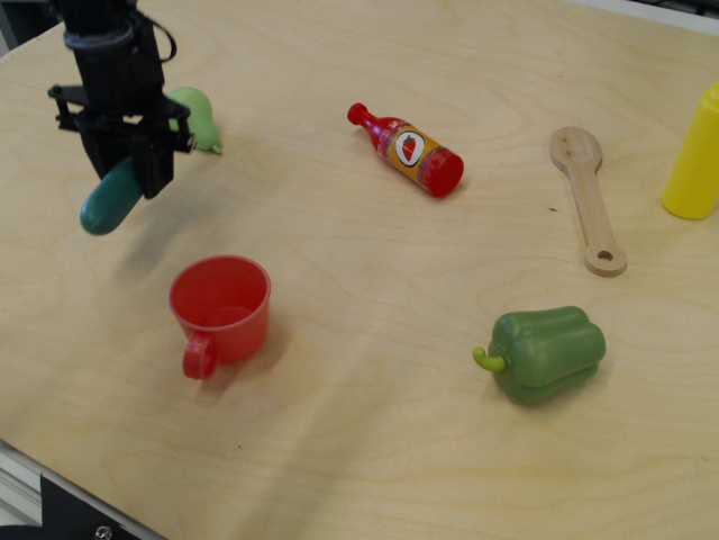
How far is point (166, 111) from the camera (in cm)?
42.6
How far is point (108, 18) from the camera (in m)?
0.390
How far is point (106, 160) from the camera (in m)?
0.463
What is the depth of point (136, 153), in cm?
44.0
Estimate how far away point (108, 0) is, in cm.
38.5
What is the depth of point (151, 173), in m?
0.449
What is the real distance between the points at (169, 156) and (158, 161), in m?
0.007
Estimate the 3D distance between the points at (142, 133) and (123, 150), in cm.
5.0
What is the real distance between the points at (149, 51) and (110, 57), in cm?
3.7
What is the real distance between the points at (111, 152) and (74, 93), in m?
0.044
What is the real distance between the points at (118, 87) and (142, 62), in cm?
2.6
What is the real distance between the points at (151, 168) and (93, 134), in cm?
4.3
